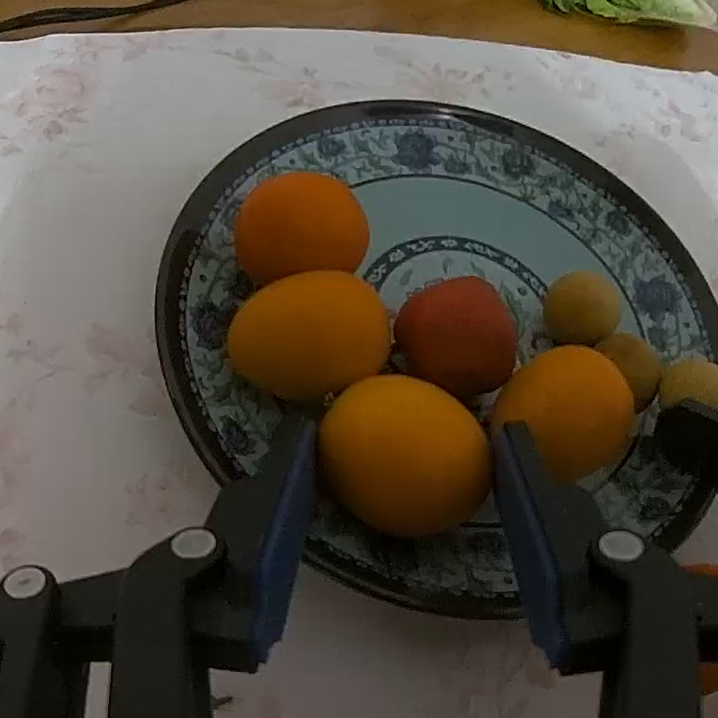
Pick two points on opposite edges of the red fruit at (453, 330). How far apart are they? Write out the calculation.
True size: about 3.2 cm
Opposite edges: (404, 304), (516, 363)
Apparent size = sqrt((516 - 404)^2 + (363 - 304)^2) = 127 px
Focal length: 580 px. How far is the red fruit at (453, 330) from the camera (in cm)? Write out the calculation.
Depth = focal length * true size / apparent size = 580 * 3.2 / 127 = 14.6 cm
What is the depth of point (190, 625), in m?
0.06
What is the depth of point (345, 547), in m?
0.12
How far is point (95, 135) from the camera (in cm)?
19.7
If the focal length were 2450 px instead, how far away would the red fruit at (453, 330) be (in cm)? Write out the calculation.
Depth = focal length * true size / apparent size = 2450 * 3.2 / 127 = 61.7 cm
